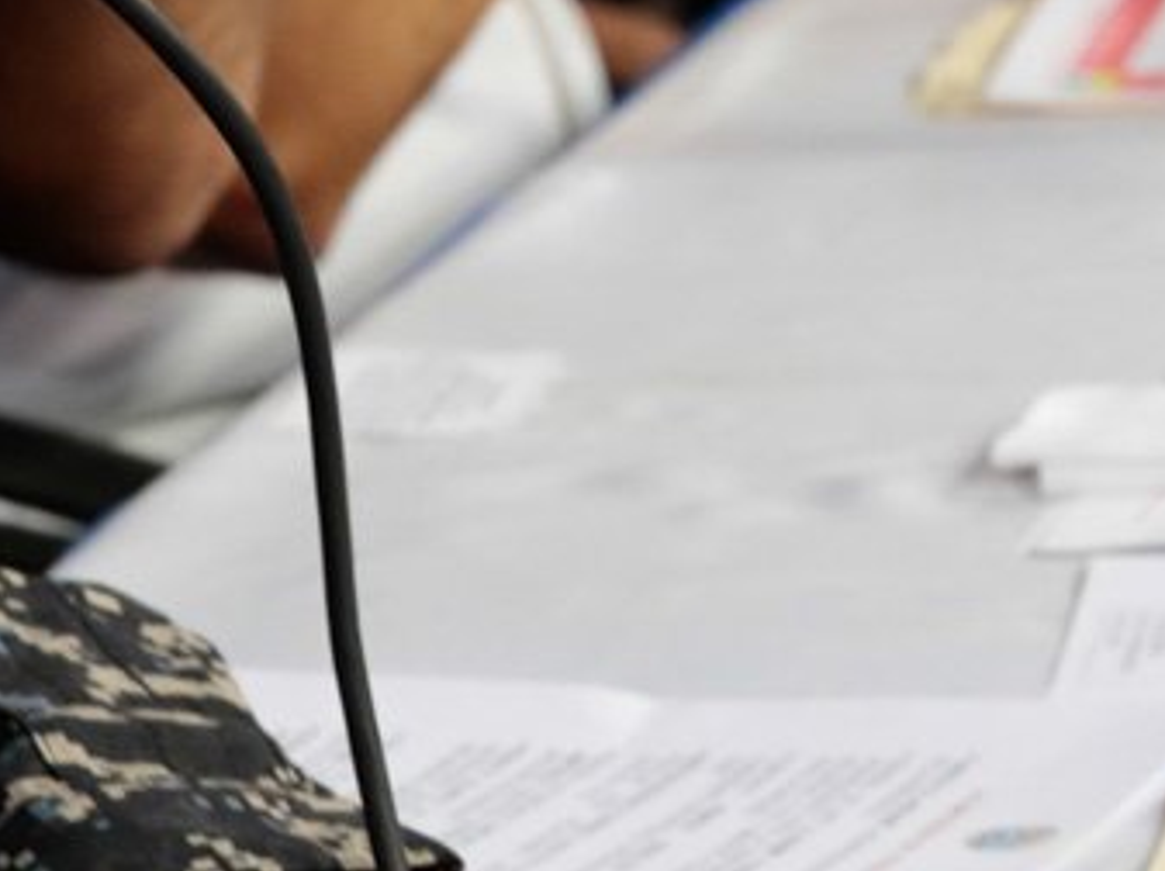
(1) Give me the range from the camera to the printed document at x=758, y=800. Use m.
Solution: 1.28 m
